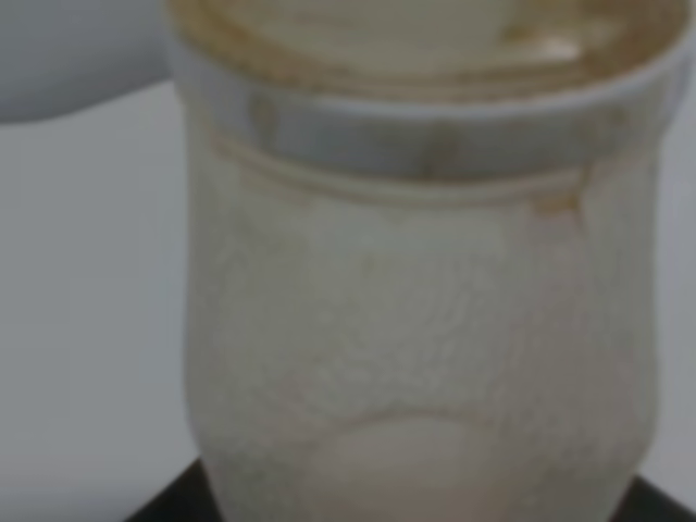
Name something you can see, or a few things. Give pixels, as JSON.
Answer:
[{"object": "bottle", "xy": [424, 325]}]

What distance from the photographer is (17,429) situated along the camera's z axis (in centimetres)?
18.9

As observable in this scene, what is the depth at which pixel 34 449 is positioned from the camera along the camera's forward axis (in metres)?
0.184

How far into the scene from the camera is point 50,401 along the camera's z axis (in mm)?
195
